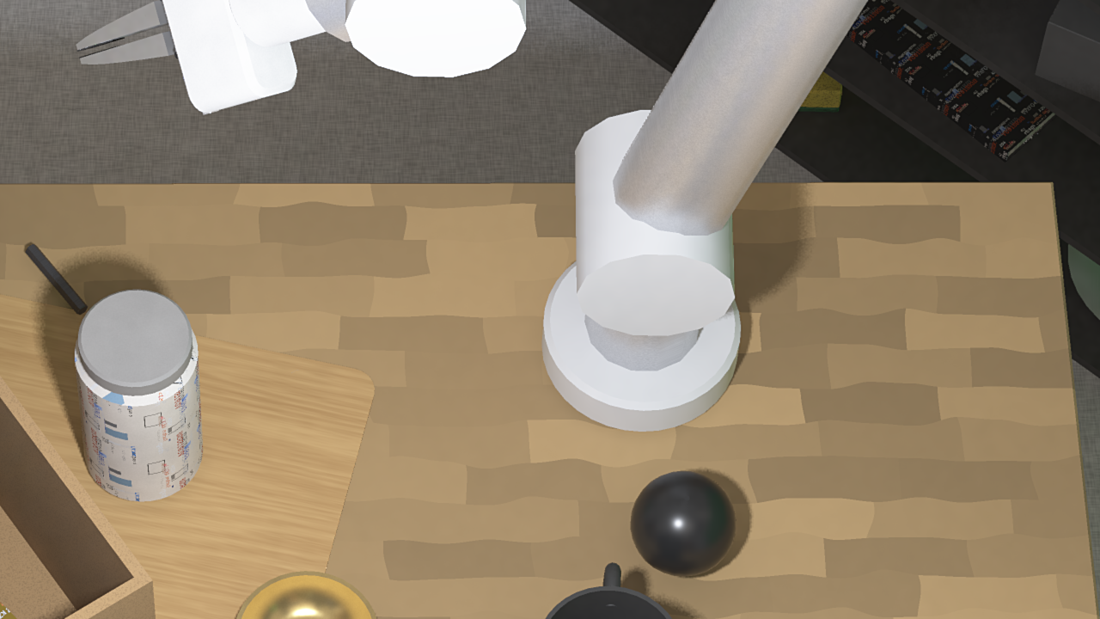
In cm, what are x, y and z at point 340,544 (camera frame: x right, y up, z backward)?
(-13.3, -14.9, -272.7)

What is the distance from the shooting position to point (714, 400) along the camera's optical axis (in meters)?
2.783

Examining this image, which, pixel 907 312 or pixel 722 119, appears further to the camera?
pixel 907 312

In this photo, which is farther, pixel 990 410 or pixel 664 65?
pixel 664 65

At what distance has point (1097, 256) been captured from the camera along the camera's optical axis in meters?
3.523

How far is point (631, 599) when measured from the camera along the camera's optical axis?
2.595 metres

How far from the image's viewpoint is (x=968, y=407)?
2.799m

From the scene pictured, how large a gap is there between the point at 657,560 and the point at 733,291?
0.179 meters

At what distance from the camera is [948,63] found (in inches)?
141.71

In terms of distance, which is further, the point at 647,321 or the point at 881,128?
the point at 881,128

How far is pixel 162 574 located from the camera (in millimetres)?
2709

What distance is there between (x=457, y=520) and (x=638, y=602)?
0.619 ft

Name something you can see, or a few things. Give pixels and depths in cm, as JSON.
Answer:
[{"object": "ball", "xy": [683, 524], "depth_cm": 267.4}]

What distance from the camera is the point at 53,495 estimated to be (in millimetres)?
2586

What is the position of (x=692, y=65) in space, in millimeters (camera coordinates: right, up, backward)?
(83, 143, -2521)

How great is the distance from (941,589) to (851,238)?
266 millimetres

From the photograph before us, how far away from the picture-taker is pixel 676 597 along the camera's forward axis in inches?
107.02

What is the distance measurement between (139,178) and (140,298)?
3.549ft
